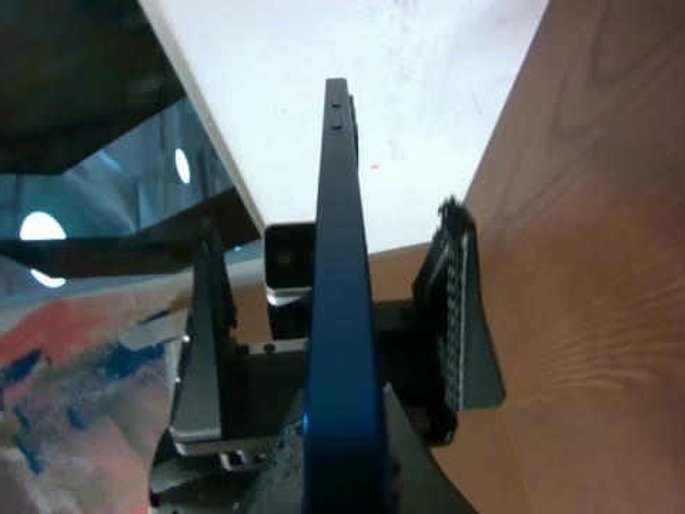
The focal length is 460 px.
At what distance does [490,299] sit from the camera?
78.4 centimetres

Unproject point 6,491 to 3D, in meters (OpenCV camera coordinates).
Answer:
(-0.602, 0.420, 0.807)

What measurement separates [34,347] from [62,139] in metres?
0.498

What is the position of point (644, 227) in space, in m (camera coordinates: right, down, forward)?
(0.245, -0.024, 0.379)

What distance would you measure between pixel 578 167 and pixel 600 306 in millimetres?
139

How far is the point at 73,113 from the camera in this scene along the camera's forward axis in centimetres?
108.5

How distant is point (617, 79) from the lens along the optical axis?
1.228ft

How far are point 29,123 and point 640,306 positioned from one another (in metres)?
1.261

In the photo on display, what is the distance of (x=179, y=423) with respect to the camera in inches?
6.61

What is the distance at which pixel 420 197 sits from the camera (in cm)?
78.0

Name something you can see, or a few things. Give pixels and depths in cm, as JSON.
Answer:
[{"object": "orange-and-blue mural", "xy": [9, 393], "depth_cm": 86.6}, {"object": "plain white wall", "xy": [421, 59], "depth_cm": 48.0}]

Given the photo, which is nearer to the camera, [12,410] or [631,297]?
[631,297]

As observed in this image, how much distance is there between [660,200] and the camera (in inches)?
13.97

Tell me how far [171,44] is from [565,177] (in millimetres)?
404

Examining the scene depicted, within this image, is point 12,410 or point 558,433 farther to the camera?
point 12,410

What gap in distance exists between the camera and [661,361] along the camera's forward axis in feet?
1.278

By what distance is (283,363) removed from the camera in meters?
0.216

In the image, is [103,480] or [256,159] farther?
[103,480]
